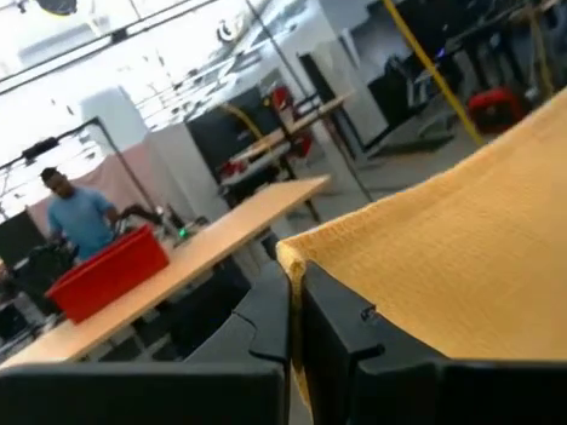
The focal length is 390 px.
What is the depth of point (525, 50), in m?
3.570
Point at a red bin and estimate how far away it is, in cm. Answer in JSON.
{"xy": [109, 270], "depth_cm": 188.5}
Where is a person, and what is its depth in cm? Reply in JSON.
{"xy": [80, 213], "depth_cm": 292.2}
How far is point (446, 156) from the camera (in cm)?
346.4
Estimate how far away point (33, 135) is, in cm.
296.1
